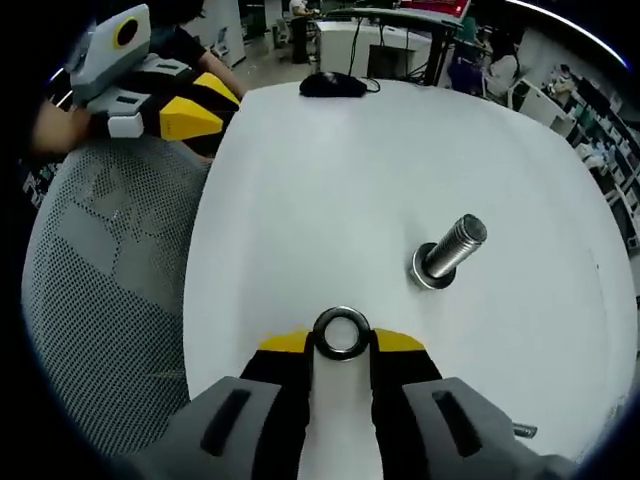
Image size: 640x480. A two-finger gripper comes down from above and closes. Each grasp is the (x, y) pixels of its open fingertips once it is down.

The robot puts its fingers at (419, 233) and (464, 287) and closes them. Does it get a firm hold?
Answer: Yes

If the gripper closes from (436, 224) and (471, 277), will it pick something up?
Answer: Yes

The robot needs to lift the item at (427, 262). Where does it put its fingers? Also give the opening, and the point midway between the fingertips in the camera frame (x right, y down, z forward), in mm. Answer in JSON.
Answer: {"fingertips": [[427, 230], [469, 278]], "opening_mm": 42, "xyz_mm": [73, 10, 118]}

